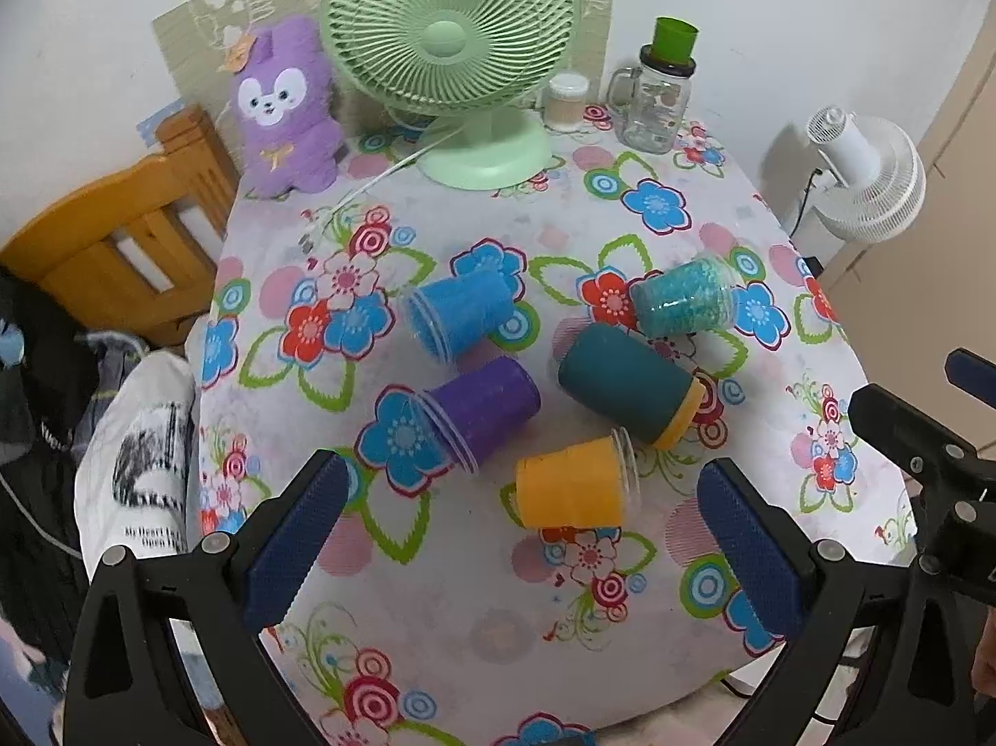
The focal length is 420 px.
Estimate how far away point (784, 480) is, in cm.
31.5
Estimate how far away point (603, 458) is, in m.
0.265
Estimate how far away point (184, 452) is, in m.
0.424
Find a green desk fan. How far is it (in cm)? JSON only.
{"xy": [453, 9], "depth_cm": 23.9}
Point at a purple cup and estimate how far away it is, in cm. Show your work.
Location: (487, 404)
Edges: (439, 437), (530, 378)
Size in pixels = √((530 − 439)² + (437 − 378)²) = 108 px
Physical size ≈ 7.9 cm
Depth = focal length × physical size / size in pixels = 420 × 7.9 / 108 = 30.7 cm
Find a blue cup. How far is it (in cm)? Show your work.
Location: (456, 311)
Edges: (442, 280), (480, 339)
Size in pixels = √((480 − 442)² + (339 − 280)²) = 70 px
Physical size ≈ 5.7 cm
Depth = focal length × physical size / size in pixels = 420 × 5.7 / 70 = 34.2 cm
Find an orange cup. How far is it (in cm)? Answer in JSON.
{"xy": [586, 484], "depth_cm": 25.8}
